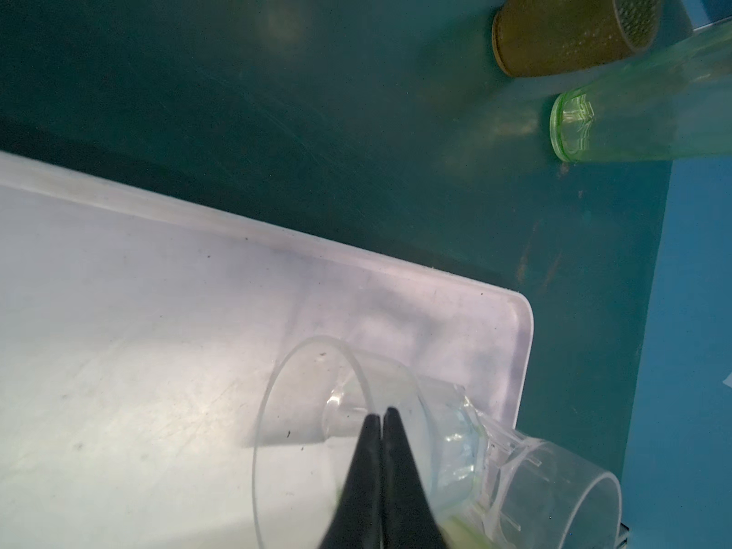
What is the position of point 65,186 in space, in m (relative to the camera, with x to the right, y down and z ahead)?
(-0.108, -0.030, 0.112)

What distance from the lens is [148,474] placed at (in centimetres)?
14.2

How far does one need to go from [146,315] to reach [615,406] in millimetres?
532

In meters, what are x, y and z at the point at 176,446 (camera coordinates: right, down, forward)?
(-0.084, 0.071, 0.146)

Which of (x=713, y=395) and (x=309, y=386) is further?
(x=713, y=395)

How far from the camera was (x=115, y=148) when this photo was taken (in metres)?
0.12

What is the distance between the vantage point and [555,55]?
0.19m

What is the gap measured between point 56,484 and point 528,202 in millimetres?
320

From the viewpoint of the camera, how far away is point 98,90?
0.373 ft

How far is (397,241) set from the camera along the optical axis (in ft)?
0.64

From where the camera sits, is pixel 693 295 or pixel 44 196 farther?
pixel 693 295

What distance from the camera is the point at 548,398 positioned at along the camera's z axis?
1.043 ft

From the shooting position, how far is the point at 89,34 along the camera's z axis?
11.0 centimetres

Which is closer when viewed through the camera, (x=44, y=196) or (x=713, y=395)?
(x=44, y=196)

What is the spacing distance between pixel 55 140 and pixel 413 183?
165mm

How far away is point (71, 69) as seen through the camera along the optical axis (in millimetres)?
109

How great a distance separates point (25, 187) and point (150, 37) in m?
0.07

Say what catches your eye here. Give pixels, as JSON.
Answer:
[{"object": "clear tumbler", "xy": [313, 394]}]
